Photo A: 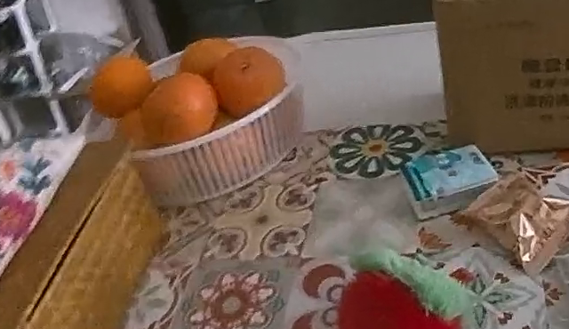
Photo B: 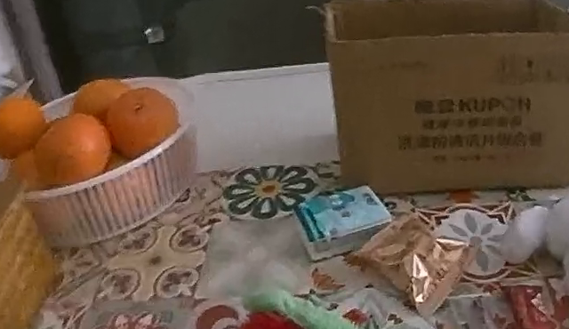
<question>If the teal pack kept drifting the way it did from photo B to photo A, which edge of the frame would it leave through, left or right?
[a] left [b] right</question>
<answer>b</answer>
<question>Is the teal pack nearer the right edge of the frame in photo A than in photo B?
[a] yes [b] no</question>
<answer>a</answer>
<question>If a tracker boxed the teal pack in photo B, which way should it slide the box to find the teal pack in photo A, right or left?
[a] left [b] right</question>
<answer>b</answer>
